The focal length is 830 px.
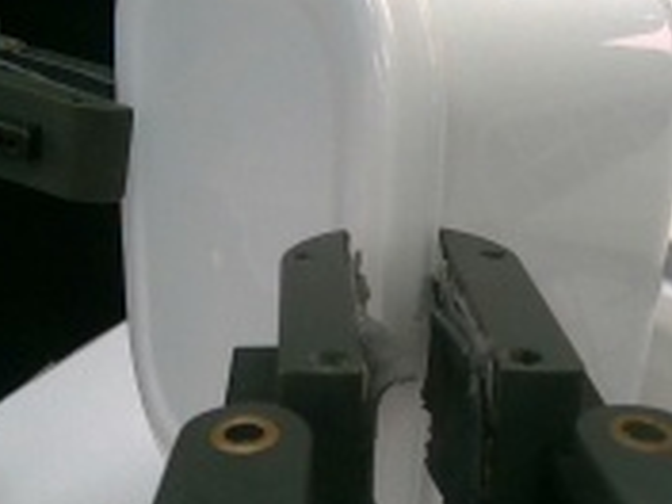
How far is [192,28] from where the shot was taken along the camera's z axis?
0.173 meters

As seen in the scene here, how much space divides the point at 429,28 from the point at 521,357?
0.185ft

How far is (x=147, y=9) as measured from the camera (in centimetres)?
18.5

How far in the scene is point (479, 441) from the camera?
0.080 m

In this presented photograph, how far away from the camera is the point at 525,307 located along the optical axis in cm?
9.0

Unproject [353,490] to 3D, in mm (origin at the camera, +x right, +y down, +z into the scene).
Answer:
(2, 23, 80)

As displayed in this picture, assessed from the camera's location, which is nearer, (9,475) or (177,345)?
(177,345)

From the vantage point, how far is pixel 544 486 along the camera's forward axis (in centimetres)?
7.9

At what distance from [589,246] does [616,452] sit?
106 millimetres

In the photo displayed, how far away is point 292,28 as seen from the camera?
14.3 centimetres

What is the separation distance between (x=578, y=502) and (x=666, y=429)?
0.41 inches

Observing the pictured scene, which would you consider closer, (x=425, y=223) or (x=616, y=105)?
(x=425, y=223)

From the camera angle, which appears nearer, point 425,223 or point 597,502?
point 597,502

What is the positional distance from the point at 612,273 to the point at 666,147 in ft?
0.092

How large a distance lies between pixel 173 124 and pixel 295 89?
0.047 meters

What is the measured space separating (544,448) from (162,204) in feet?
0.438

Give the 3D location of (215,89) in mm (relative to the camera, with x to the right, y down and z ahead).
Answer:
(-25, -34, 172)

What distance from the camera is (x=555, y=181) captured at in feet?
0.531

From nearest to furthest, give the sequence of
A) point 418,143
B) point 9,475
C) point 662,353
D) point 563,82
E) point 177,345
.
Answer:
point 418,143
point 563,82
point 177,345
point 662,353
point 9,475

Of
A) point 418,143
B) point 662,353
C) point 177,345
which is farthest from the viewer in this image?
point 662,353

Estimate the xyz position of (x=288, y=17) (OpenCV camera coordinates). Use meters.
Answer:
(-0.008, -0.041, 0.144)

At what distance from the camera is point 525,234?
0.162 metres

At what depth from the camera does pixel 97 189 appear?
0.189 metres
